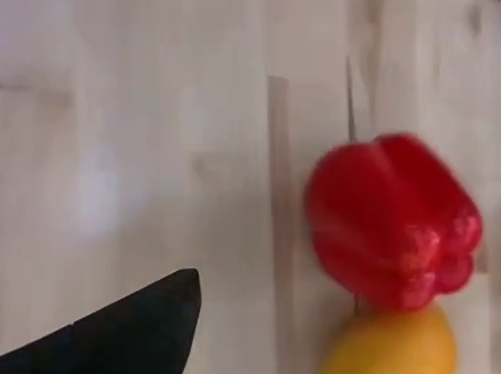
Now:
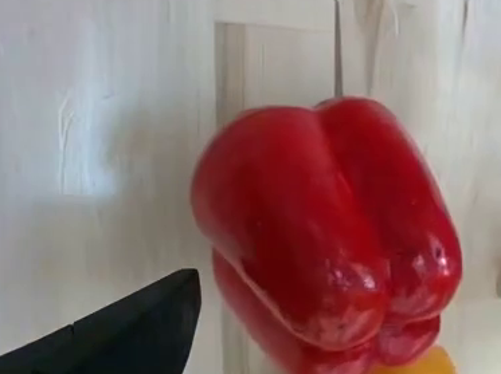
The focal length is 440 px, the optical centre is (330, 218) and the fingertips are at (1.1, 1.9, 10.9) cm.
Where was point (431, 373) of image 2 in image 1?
[432, 327]
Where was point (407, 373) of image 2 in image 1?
[419, 321]
